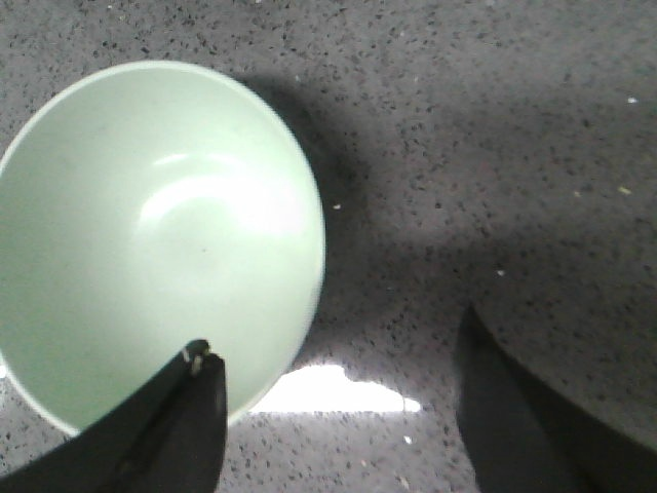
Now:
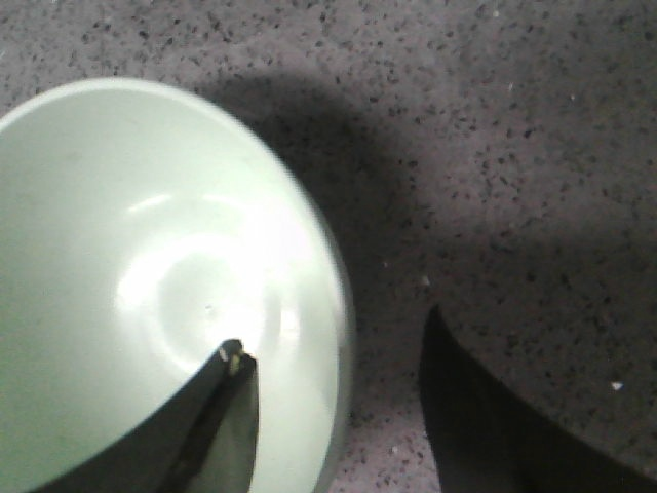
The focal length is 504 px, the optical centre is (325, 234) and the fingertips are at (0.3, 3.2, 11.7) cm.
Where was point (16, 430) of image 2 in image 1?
[49, 355]
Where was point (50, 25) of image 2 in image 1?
[65, 44]
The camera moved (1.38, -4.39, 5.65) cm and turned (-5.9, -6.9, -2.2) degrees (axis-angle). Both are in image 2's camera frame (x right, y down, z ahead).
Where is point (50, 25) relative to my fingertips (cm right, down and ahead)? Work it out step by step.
Match in image 1: (65, 44)
Lens distortion: small
Corrected for the turn = (65, 44) rotated by (5.9, 6.9, 2.2) degrees = (136, -15)
Parallax in x = 136 - 50 = 86 px
Pixels from centre = 136 - 325 = -189 px
Depth = (focal length * move right - pixels from centre * move ahead) / parallax = (504 * 1.38 - (-189) * 5.65) / 86 = (695.52 - (-1067.85)) / 86 = 1763.37 / 86 = 20.5 cm
Right of the camera = (x - centre x) * depth / focal length = (50 - 325) * 20.5 / 504 = -11.2 cm
Down from the camera = (y - centre y) * depth / focal length = (25 - 234) * 20.5 / 504 = -8.5 cm
From the fingertips = (right, down, depth) - fingertips = (-11.2, -8.5, 20.5) - (0.3, 3.2, 11.7) = (-11.5, -11.7, 8.8) cm
Is that point where the fingertips would close? no
